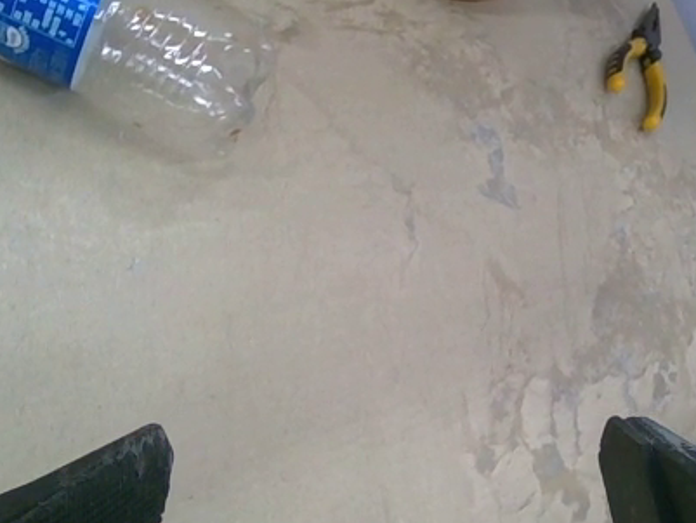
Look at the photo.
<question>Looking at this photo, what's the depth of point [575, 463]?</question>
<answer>40.6 cm</answer>
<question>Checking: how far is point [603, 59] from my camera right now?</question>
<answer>58.6 cm</answer>
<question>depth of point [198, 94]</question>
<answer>30.7 cm</answer>
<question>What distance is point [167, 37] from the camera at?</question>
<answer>29.8 cm</answer>
